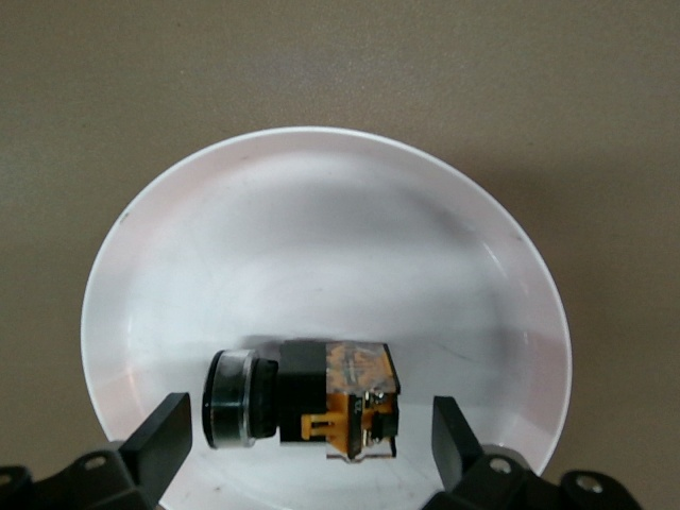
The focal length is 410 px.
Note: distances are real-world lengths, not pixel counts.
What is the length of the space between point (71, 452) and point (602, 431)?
0.244 metres

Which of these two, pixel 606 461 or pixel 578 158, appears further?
pixel 606 461

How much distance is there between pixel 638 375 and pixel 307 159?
153 mm

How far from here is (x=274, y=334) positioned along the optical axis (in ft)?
0.564

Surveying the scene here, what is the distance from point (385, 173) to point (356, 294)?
4.9 centimetres

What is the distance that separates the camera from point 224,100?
15.3 cm

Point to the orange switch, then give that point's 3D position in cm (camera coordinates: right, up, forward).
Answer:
(309, 398), at (-1.1, -4.8, 13.8)

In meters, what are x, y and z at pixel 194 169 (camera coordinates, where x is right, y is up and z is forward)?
(-0.052, 0.030, 0.143)

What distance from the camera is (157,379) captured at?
0.179m

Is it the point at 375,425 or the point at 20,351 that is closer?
the point at 375,425

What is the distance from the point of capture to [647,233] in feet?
0.483

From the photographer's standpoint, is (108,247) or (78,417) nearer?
(108,247)

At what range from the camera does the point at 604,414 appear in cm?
16.5

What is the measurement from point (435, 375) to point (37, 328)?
0.587 feet

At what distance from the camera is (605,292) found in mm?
154

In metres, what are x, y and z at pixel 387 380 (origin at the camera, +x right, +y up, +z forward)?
(0.015, -0.043, 0.142)

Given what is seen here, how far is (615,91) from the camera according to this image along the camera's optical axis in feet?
0.452

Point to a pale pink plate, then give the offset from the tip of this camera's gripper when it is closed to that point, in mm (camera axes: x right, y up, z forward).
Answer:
[318,234], offset (1, 68, -5)

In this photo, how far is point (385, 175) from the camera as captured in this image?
146 mm
